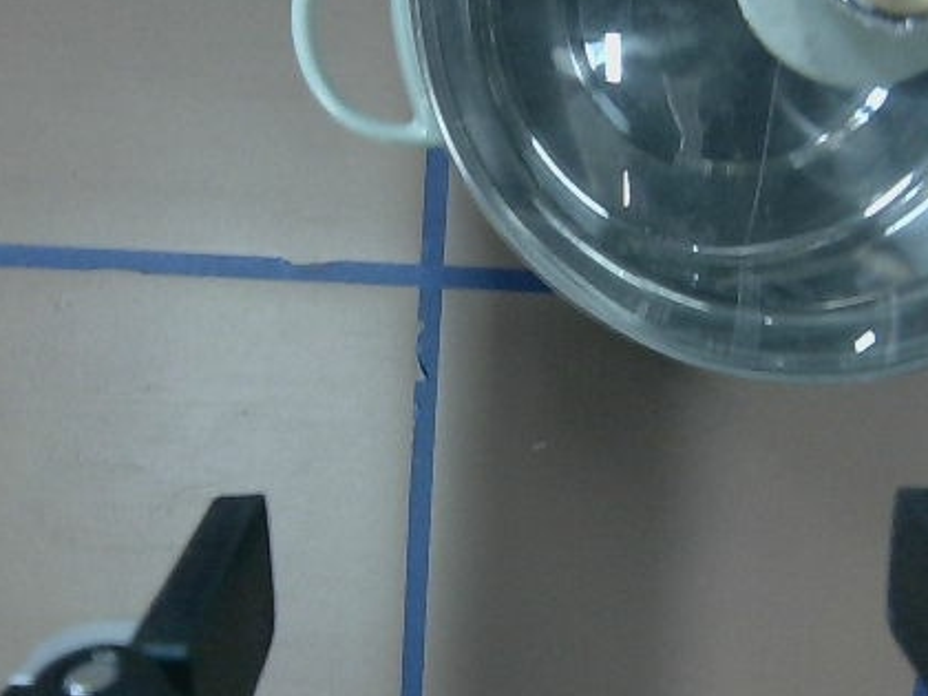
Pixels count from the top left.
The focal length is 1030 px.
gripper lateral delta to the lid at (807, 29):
6 cm right
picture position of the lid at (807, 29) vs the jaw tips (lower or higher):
higher
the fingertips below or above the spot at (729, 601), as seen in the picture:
above
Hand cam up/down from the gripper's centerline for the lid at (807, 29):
up
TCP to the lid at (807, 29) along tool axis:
12 cm
